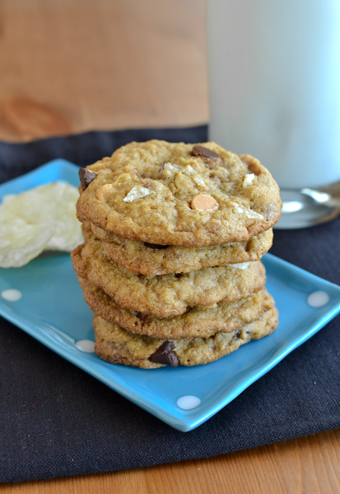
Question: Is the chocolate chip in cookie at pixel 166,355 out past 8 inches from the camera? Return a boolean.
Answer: true

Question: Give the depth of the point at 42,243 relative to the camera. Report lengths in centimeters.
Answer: 38.8 centimeters

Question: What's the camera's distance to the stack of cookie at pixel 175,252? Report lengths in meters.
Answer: 0.302 meters

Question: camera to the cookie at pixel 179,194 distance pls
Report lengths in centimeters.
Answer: 31.4 centimeters

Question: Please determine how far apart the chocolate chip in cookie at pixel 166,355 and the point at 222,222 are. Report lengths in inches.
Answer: 2.2 inches

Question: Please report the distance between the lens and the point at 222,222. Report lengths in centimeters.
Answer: 29.9 centimeters

